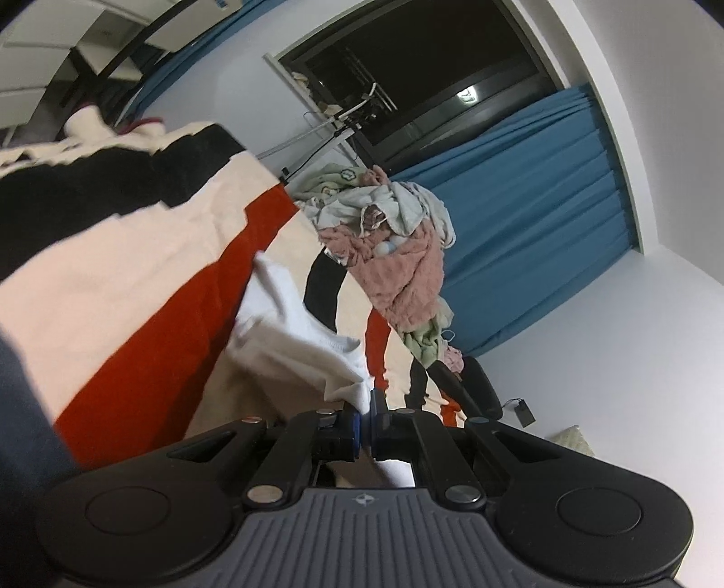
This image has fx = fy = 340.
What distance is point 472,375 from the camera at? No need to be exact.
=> 2.2 m
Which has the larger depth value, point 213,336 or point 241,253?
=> point 241,253
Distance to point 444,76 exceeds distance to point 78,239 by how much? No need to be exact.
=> 1.4 m
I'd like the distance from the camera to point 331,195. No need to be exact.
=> 1.5 m
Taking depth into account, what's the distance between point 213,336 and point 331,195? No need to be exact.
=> 1.3 m
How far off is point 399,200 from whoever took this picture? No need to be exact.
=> 1.5 m
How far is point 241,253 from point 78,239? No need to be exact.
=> 0.3 m
